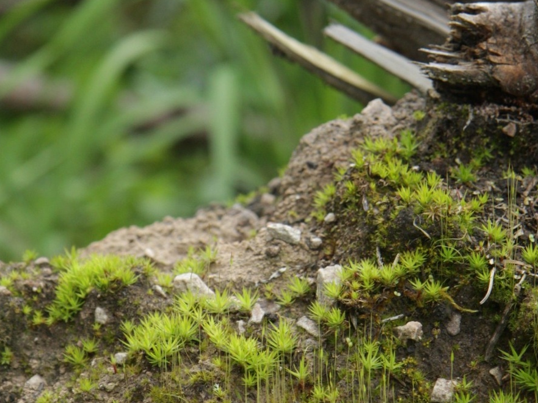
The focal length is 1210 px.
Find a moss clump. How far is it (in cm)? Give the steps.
Location: (87, 281)
Endpoints: (49, 306), (133, 257)
Apparent span = sqrt((133 - 49)^2 + (306 - 257)^2) = 97 px
Physical span: about 3.1 cm
Depth = focal length * physical span / apparent span = 1210 * 3.1 / 97 = 38.7 cm
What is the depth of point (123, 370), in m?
0.375
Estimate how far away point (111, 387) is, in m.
0.374
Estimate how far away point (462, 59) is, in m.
0.395
